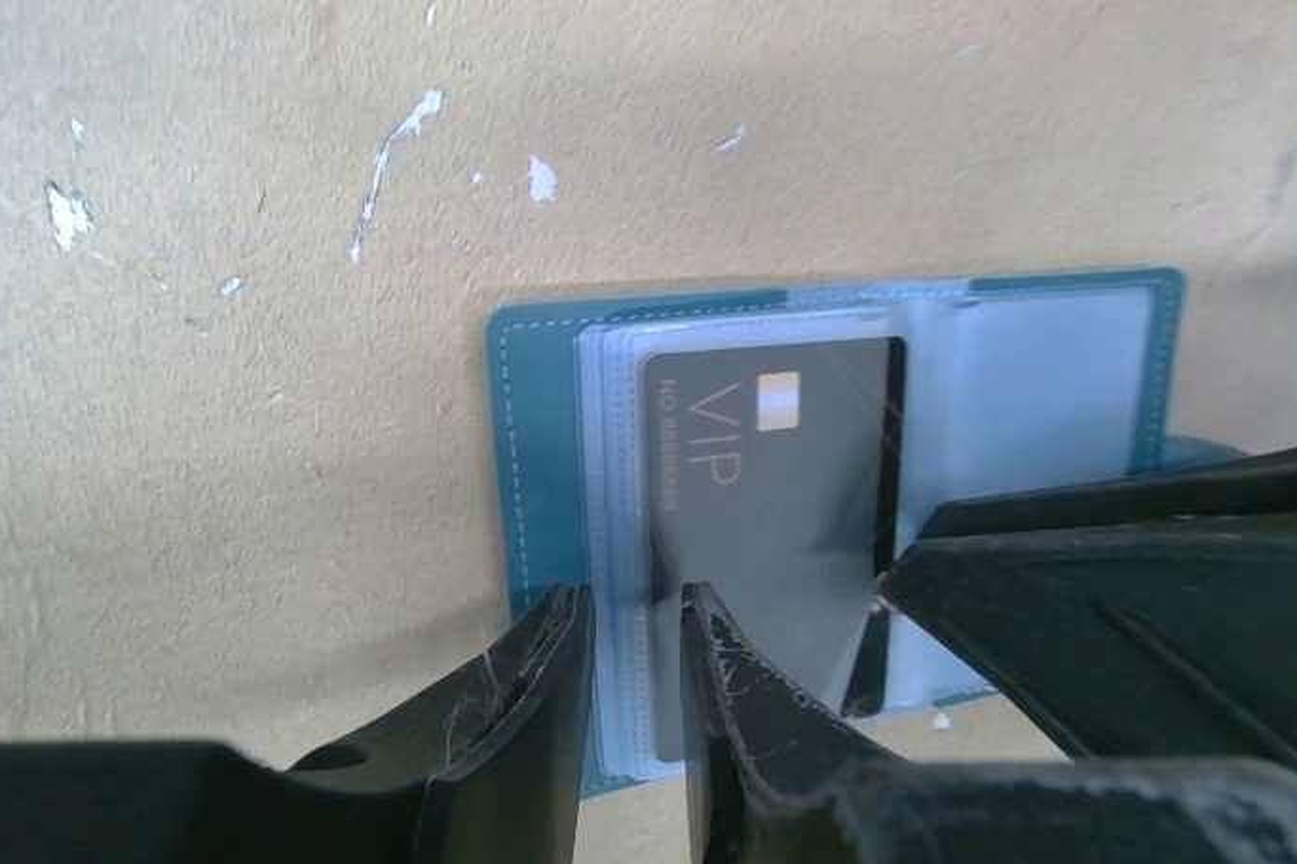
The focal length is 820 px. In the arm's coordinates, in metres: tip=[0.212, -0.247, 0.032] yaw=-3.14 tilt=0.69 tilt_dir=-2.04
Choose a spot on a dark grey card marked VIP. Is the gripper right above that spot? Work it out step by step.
Dark grey card marked VIP: at (771, 475)
Where the gripper would land: (612, 575)
Error right in the image ≈ 0.033 m
Error up in the image ≈ 0.018 m
Image right, in the arm's axes = (cos(yaw), sin(yaw)) = (cos(-3.14), sin(-3.14)) = (-1.000, -0.002)
Image up, in the arm's axes = (-sin(yaw), cos(yaw)) = (0.002, -1.000)
Move = error right × image right + error up × image up = 0.033 × (-1.000, -0.002) + 0.018 × (0.002, -1.000) = (-0.033, -0.018) m
Goal = tip + move = (0.212, -0.247) + (-0.033, -0.018) = (0.179, -0.265) m
Length of the move = √((-0.033)² + (-0.018)²) = 0.038 m
Lined up (within 0.02 m)? 0.038 ≥ 0.02, so no
